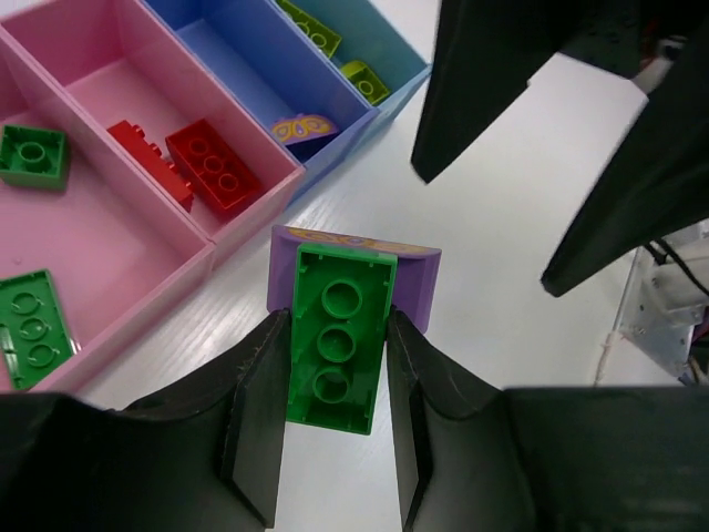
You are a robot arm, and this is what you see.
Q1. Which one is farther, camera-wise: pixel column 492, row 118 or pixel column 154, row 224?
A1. Pixel column 154, row 224.

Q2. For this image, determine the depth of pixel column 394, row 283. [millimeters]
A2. About 149 millimeters.

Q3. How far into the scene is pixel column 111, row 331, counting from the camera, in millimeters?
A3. About 209 millimeters.

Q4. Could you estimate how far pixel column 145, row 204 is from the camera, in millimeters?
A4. About 264 millimeters.

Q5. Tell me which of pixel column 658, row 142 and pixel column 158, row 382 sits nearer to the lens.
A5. Pixel column 658, row 142.

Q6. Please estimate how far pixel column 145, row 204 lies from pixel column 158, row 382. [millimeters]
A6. About 112 millimeters.

